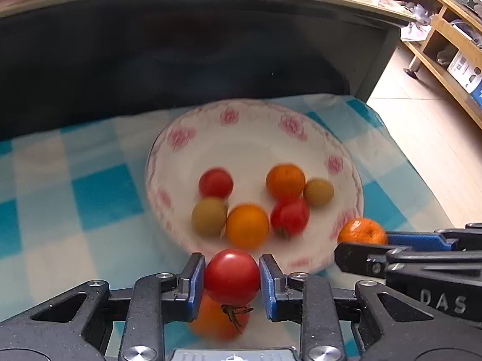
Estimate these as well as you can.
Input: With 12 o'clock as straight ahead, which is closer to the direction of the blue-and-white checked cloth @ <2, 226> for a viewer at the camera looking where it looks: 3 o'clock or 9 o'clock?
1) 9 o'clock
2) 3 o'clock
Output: 1) 9 o'clock
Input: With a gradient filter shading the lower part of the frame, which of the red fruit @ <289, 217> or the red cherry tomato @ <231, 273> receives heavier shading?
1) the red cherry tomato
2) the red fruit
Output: 1) the red cherry tomato
